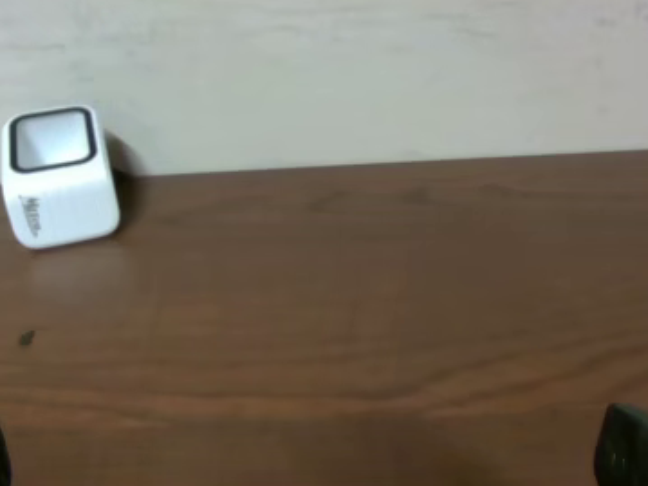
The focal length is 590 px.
The spot at 217,56 and the spot at 87,400 differ in depth, and the closer of them is the spot at 87,400.
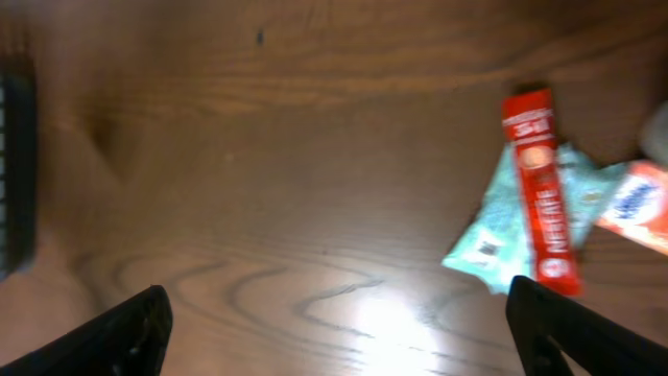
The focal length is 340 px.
The spot at 50,325 and the spot at 509,84 differ in depth, and the closer of them is the spot at 509,84.
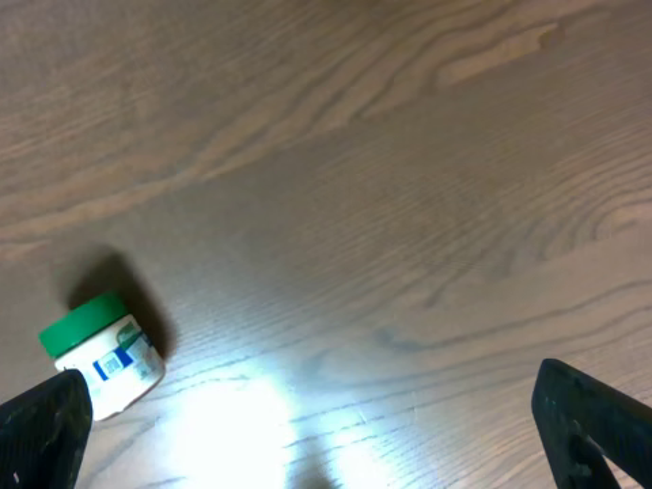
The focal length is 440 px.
The spot at 564,133 and the spot at 141,329 differ in depth, and the closer of them is the spot at 141,329.
